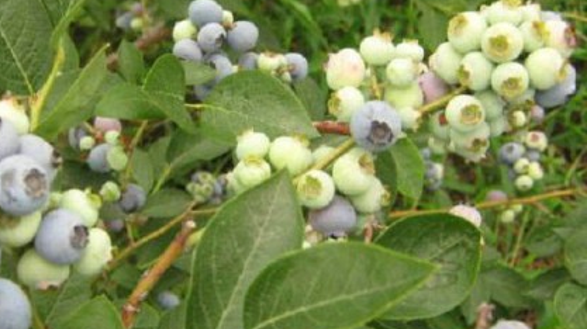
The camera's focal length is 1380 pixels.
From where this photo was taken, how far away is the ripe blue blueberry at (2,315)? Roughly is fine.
293 millimetres from the camera.
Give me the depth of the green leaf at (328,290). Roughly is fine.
Estimated at 296 millimetres.
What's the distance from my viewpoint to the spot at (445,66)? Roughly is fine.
It's 378 millimetres away.
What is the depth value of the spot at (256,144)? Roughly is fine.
Depth: 383 millimetres.
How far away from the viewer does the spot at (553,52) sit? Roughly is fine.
365 millimetres or so.
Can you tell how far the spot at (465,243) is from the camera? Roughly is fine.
The spot at (465,243) sits about 340 millimetres away.
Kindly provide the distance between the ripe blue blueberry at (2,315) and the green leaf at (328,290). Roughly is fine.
~70 millimetres
